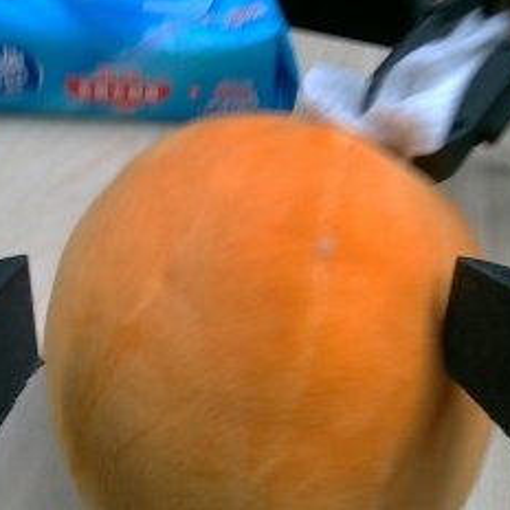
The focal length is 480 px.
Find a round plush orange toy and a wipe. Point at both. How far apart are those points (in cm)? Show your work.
Round plush orange toy: pixel (251, 390), depth ≈ 8.7 cm
Wipe: pixel (407, 119), depth ≈ 12.0 cm
Offset across the image ≈ 7.3 cm
Depth offset = 12.0 - 8.7 = 3.3 cm
Total distance = √(offset across the image² + depth offset²) = √(7.3² + 3.3²) = 8.0 cm
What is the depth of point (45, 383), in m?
0.175
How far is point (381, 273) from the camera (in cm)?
9.3
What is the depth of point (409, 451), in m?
0.081
